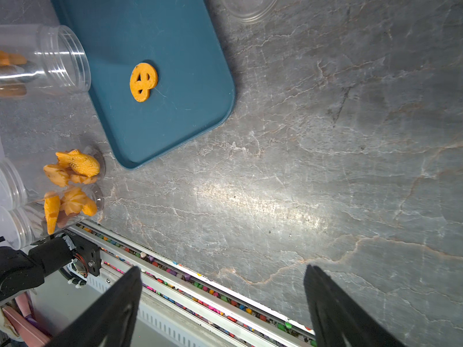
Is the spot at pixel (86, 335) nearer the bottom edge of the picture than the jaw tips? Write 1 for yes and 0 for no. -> 1
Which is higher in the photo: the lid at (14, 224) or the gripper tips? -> the lid at (14, 224)
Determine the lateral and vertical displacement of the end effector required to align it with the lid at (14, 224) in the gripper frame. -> left: 284 mm, down: 92 mm
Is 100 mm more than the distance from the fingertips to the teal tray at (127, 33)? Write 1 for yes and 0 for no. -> 0
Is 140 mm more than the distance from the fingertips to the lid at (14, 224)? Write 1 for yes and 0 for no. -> 0
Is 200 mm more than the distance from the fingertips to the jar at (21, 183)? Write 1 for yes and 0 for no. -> 0
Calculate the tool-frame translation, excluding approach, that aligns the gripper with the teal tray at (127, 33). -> left: 130 mm, up: 123 mm
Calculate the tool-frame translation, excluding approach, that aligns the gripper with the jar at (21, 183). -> left: 260 mm, down: 40 mm
